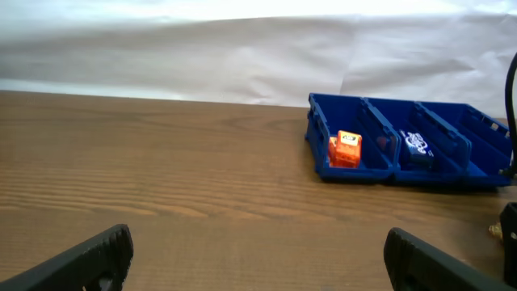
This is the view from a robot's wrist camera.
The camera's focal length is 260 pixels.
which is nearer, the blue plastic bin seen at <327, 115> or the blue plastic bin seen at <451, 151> the blue plastic bin seen at <451, 151>
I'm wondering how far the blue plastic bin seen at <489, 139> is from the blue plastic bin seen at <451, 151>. roughly 9.8 cm
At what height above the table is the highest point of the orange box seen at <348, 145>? roughly 5.6 cm
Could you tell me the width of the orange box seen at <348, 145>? roughly 3.7 cm
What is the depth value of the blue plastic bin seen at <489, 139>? roughly 41.7 cm
